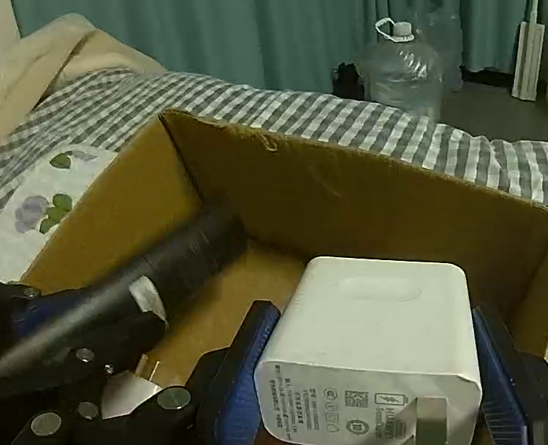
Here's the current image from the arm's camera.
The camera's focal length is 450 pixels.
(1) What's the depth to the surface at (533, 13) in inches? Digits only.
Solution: 59.2
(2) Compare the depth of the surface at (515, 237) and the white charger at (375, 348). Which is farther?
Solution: surface at (515, 237)
